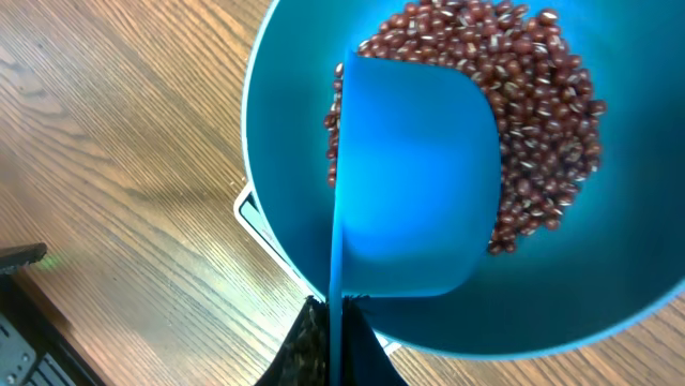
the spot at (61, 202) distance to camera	33.3 cm
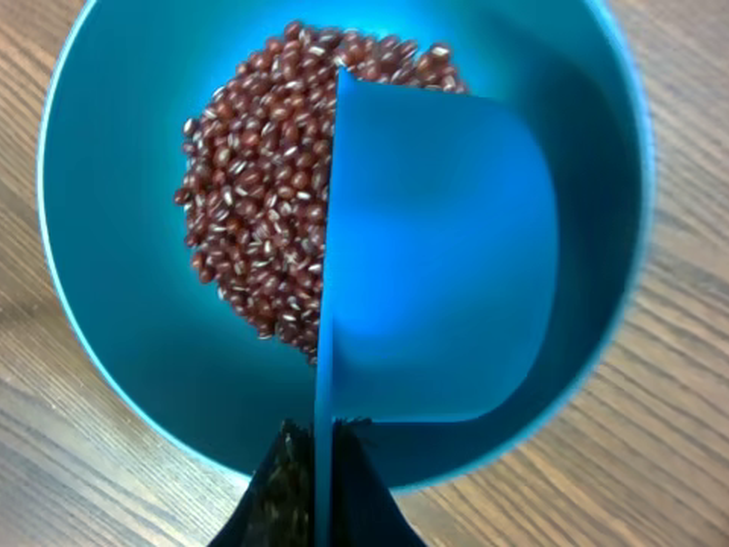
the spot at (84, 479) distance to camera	27.7 cm
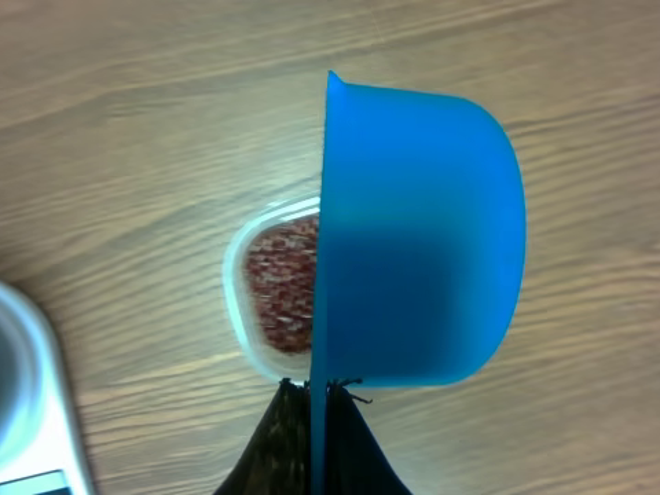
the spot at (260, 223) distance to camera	28.0 cm
